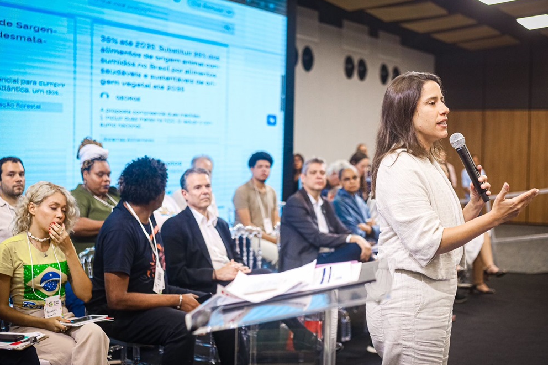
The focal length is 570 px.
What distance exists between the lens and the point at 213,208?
434 centimetres

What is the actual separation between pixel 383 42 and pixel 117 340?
7829mm

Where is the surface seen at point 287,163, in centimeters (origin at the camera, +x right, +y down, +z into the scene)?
(13, -19, 552)

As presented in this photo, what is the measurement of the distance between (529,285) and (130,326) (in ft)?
15.8

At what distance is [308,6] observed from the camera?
7.85 m

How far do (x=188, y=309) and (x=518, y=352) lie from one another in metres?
2.37

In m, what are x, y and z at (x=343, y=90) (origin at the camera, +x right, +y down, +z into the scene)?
(1.10, -1.44, 8.93)

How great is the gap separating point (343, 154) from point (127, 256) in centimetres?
670

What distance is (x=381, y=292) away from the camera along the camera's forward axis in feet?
4.56

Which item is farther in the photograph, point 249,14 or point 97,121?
point 249,14

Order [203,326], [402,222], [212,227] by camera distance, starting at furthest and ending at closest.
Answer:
[212,227], [402,222], [203,326]

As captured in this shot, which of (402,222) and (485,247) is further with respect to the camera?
(485,247)

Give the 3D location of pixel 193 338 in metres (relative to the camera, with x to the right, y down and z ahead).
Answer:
(-0.38, 0.73, 2.66)

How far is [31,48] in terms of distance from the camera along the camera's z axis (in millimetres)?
3494

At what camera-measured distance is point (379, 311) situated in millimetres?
1732

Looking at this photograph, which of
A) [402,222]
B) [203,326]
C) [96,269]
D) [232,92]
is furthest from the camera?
[232,92]

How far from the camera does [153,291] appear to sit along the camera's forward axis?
2750 millimetres

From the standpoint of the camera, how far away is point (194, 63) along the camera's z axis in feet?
15.0

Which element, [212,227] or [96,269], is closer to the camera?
[96,269]

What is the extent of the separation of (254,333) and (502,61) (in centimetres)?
477

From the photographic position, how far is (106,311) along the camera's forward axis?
277cm

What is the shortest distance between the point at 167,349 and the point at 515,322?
10.4ft

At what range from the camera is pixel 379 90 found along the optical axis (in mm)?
9753
